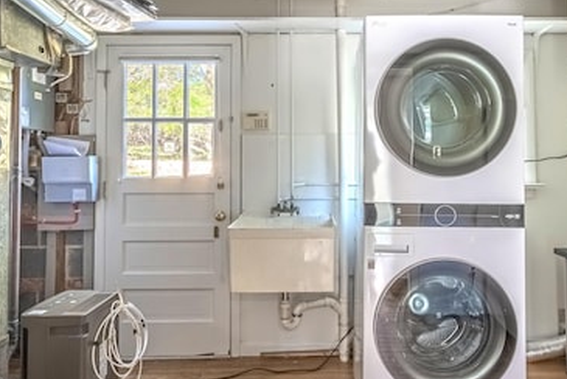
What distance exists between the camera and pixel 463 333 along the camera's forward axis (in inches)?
83.6

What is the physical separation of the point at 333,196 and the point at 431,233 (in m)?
1.20

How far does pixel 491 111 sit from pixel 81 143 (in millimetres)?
2475

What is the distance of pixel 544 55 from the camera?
3059mm

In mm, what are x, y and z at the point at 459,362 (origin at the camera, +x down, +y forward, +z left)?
(735, 2095, -755)

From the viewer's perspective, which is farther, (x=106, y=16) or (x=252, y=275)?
(x=252, y=275)

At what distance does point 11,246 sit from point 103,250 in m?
0.63

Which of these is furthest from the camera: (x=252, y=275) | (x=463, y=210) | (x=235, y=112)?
(x=235, y=112)

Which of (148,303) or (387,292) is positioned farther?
(148,303)

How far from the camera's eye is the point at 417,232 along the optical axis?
80.1 inches

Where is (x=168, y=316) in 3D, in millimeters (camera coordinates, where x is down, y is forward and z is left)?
(818, 3322, 742)

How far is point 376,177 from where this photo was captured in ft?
6.76

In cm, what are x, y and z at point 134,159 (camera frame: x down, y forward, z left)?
(-21, 330, 98)

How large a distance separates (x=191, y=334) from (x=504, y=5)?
294 cm

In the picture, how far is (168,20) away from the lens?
2878 millimetres

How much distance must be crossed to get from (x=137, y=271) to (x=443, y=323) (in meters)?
2.04

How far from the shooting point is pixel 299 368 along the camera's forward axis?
10.0 ft

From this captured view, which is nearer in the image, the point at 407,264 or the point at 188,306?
the point at 407,264

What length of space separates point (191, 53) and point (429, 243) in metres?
2.06

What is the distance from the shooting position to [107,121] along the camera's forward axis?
328 cm

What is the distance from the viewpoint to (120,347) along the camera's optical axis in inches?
132

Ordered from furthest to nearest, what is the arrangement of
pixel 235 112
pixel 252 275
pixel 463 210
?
pixel 235 112, pixel 252 275, pixel 463 210

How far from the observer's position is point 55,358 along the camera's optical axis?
7.28ft
